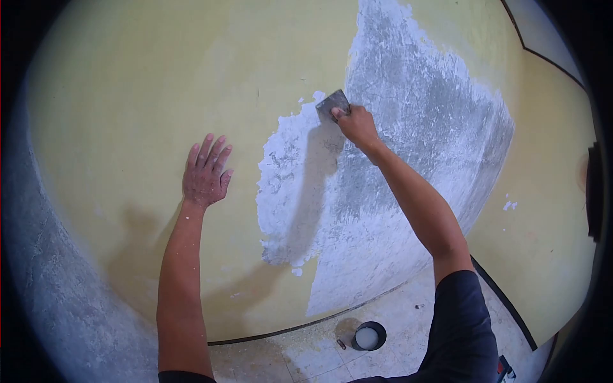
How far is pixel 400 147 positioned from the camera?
0.552m

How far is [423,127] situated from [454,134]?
255mm

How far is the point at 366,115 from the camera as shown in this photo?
0.355m

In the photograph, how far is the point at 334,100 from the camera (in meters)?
0.392

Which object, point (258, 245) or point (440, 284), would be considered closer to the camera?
point (440, 284)

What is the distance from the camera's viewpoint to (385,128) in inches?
19.42

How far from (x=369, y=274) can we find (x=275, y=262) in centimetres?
66.2

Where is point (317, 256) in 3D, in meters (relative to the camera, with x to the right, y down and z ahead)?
(0.056, 0.246, 0.716)

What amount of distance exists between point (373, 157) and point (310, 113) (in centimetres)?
16.8

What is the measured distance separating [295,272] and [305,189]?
0.390 metres

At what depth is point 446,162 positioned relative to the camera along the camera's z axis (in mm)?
702

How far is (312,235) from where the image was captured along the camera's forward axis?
2.077 feet

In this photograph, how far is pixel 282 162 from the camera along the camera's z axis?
17.73 inches

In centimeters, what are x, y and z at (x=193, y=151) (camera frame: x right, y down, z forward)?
(-22.6, -8.3, 35.5)

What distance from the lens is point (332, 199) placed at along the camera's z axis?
573 mm

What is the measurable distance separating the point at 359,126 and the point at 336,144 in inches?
5.26

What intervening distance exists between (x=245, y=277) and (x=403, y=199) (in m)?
0.591

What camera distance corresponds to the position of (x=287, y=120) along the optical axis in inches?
15.63

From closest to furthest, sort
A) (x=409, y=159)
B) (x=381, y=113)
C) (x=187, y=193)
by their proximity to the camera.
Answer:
(x=187, y=193)
(x=381, y=113)
(x=409, y=159)

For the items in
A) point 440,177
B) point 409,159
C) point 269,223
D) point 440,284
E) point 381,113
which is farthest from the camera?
point 440,177

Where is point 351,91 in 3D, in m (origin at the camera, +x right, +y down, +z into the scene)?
(0.112, -0.233, 0.400)

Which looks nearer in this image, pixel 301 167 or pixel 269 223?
pixel 301 167

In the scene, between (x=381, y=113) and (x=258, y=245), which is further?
(x=258, y=245)
